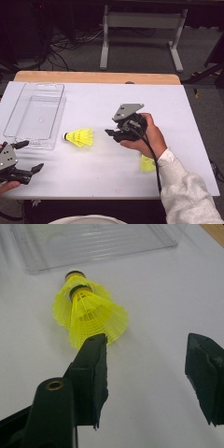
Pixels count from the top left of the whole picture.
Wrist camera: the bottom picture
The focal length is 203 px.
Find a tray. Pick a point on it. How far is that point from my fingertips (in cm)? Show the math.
Where the fingertips would meet: at (145, 351), depth ≈ 11.2 cm
Tray: at (91, 242), depth ≈ 32.0 cm
Forward = object depth - fingertip depth = 32.0 - 11.2 = 20.8 cm
Right of the fingertips ≈ -6.9 cm
Down from the fingertips ≈ -15.8 cm
Total distance = √(forward² + right² + down²) = √(20.8² + (-6.9)² + (-15.8)²) = 27.0 cm
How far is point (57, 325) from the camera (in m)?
0.237
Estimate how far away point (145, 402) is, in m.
0.211
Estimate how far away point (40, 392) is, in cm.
6.5
